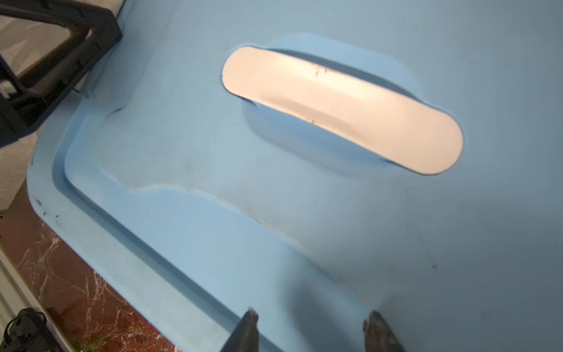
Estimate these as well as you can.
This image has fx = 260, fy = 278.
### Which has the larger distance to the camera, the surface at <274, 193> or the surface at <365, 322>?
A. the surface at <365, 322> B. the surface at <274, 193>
B.

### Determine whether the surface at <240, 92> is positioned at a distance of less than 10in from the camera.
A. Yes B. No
A.

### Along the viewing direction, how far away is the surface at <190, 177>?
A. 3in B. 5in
B.

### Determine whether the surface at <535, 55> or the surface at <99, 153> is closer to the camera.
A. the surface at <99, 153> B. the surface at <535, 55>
B.

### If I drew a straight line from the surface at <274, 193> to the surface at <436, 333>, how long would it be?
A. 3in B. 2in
A.

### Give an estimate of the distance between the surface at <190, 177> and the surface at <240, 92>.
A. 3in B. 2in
B.

